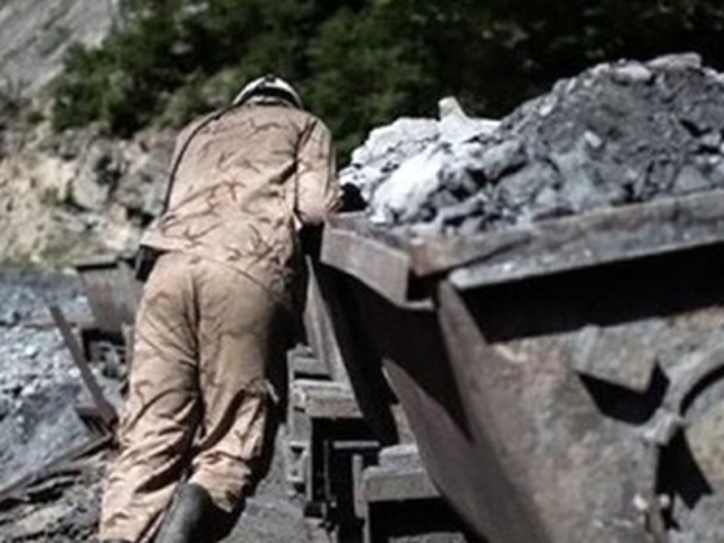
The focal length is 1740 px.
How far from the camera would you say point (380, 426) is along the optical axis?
6032 millimetres

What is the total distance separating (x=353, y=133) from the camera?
2112 cm

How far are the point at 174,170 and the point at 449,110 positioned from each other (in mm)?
1025

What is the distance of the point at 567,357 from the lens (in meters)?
3.71

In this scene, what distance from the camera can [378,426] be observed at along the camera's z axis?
19.8 feet

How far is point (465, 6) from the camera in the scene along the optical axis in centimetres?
1890

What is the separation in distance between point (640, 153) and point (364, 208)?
1.80 metres

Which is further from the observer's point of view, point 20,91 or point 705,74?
point 20,91

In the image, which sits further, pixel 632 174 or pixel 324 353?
pixel 324 353

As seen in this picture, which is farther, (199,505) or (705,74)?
(199,505)

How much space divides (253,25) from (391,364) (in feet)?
67.1

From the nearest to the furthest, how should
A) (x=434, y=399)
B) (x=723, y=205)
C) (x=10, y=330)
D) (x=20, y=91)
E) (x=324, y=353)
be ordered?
(x=723, y=205) < (x=434, y=399) < (x=324, y=353) < (x=10, y=330) < (x=20, y=91)

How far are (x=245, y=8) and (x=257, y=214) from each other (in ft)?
63.7

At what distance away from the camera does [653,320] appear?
3732 millimetres

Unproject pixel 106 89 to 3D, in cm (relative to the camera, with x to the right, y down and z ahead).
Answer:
(-387, -276, 2652)

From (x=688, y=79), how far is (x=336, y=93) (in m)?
17.1

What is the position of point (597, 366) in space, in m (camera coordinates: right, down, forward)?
(0.51, 0.20, 3.70)

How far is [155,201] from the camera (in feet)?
82.2

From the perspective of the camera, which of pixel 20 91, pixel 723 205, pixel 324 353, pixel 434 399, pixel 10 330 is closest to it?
pixel 723 205

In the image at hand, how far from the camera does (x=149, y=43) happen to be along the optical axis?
26595 millimetres

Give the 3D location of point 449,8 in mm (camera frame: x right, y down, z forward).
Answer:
(958, -2873, 18972)

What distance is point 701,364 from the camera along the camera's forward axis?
372 centimetres

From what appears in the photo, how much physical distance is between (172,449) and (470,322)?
2.29m
